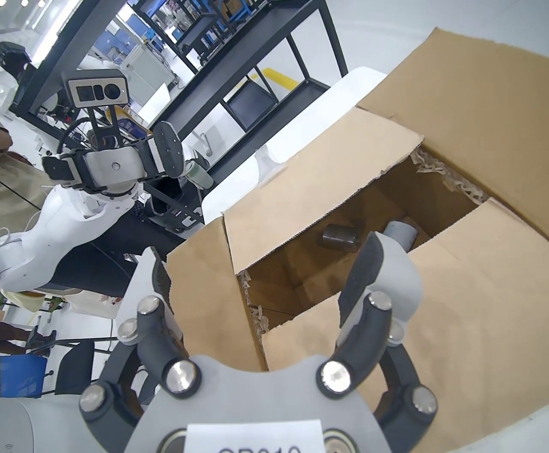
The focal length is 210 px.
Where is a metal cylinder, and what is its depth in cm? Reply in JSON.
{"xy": [336, 236], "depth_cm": 33.1}
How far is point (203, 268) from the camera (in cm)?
28.2
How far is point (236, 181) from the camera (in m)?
0.608
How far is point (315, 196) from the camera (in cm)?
22.4
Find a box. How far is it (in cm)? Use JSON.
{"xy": [477, 342], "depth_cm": 12.0}
